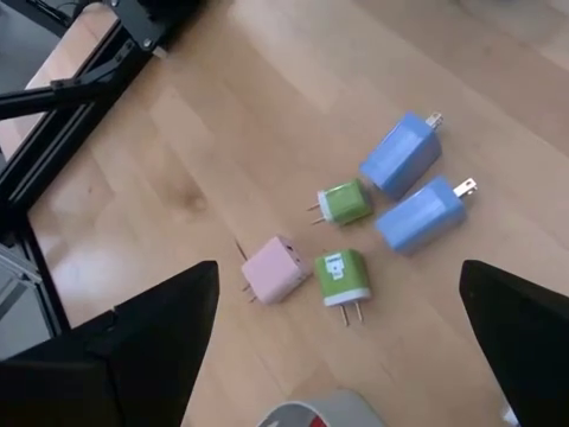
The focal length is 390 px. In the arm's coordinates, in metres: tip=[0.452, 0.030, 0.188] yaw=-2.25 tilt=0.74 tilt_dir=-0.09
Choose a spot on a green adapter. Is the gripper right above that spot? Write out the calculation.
Green adapter: pixel (340, 266)
Spot straight below the gripper: (445, 293)
Offset right in the picture ≈ -0.069 m
Offset up in the picture ≈ 0.020 m
Picture right, in the arm's axes = (cos(yaw), sin(yaw)) = (cos(-2.25), sin(-2.25)) = (-0.628, -0.778)
Picture up, in the arm's axes = (-sin(yaw), cos(yaw)) = (0.778, -0.628)
Move = offset right · picture right + offset up · picture up = -0.069 · (-0.628, -0.778) + 0.020 · (0.778, -0.628) = (0.059, 0.041) m
Goal = tip + move = (0.452, 0.030) + (0.059, 0.041) = (0.511, 0.071) m
Distance to move = √(0.059² + 0.041²) = 0.072 m
Lined up (within 0.02 m)? 0.072 ≥ 0.02, so no
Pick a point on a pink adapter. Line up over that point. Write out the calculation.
Pink adapter: pixel (275, 271)
Spot straight below the gripper: (445, 293)
Offset right in the picture ≈ -0.128 m
Offset up in the picture ≈ 0.019 m
Picture right, in the arm's axes = (cos(yaw), sin(yaw)) = (cos(-2.25), sin(-2.25)) = (-0.628, -0.778)
Picture up, in the arm's axes = (-sin(yaw), cos(yaw)) = (0.778, -0.628)
Move = offset right · picture right + offset up · picture up = -0.128 · (-0.628, -0.778) + 0.019 · (0.778, -0.628) = (0.095, 0.088) m
Goal = tip + move = (0.452, 0.030) + (0.095, 0.088) = (0.547, 0.118) m
Distance to move = √(0.095² + 0.088²) = 0.129 m
Lined up already (within 0.02 m)? 0.129 ≥ 0.02, so no
